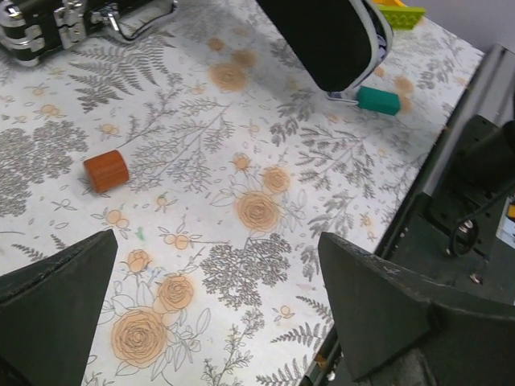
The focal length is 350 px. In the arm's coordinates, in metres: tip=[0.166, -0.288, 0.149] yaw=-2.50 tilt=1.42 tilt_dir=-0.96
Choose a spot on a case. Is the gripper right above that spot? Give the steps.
Case: pixel (37, 27)
Spot straight below the gripper: (182, 311)
Offset right in the image ≈ -0.153 m
Offset up in the image ≈ 0.234 m
Image right, in the arm's axes = (cos(yaw), sin(yaw)) = (cos(-2.50), sin(-2.50)) = (-0.801, -0.598)
Image up, in the arm's axes = (-sin(yaw), cos(yaw)) = (0.598, -0.801)
Move = offset right * image right + offset up * image up = -0.153 * (-0.801, -0.598) + 0.234 * (0.598, -0.801) = (0.262, -0.096) m
Target = tip + move = (0.166, -0.288) + (0.262, -0.096) = (0.428, -0.384) m
Distance to move = sqrt(0.262^2 + (-0.096)^2) = 0.279 m
Lined up (within 0.02 m)? 0.279 >= 0.02, so no
